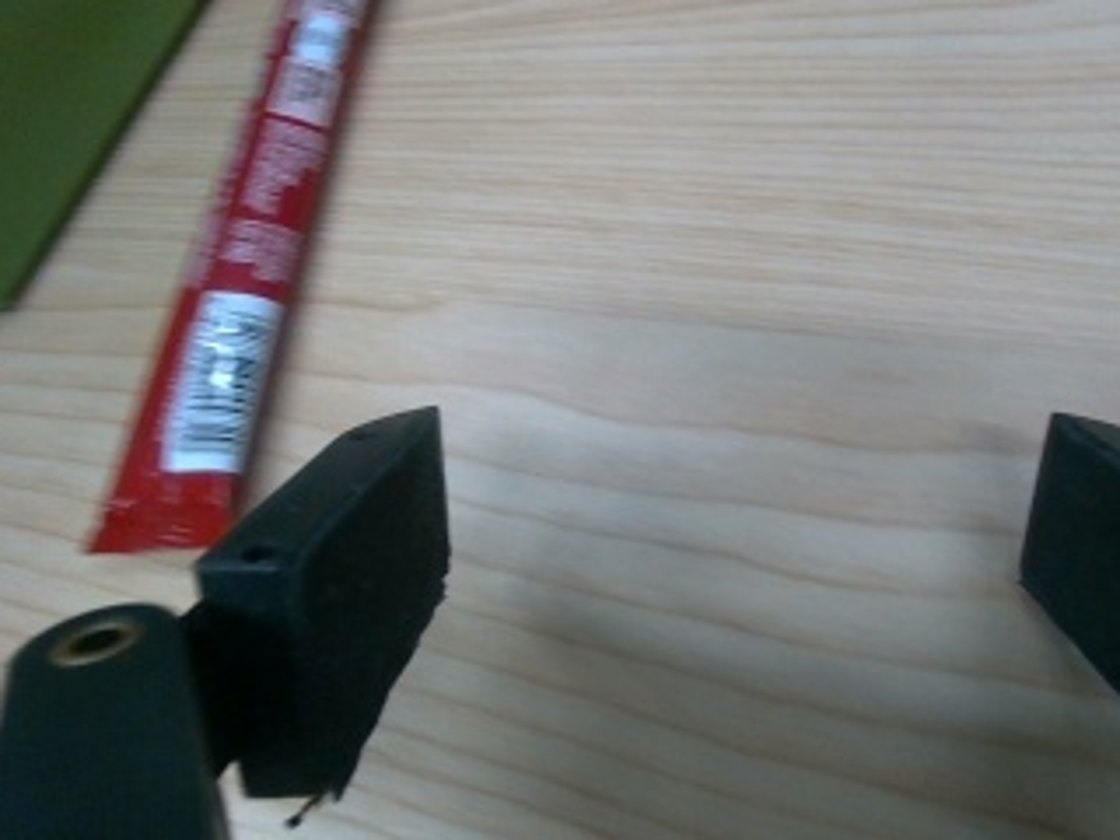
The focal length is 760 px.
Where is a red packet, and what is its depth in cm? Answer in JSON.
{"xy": [173, 498], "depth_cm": 12.0}
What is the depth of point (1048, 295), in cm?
12.3
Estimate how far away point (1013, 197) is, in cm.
13.2
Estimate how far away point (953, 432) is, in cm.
11.6
